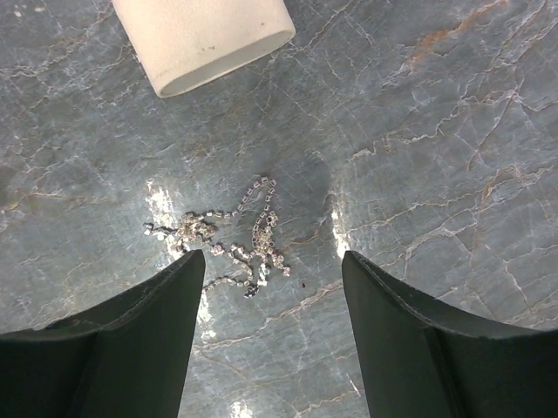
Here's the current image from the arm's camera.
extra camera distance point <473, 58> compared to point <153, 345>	89 mm.
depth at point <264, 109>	182 mm.
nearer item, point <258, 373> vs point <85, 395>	Point <85, 395>.
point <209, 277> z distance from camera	201 mm.
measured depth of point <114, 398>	69 mm.
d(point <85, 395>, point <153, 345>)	29 mm.
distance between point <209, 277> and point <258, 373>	70 mm.
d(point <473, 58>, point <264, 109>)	114 mm.
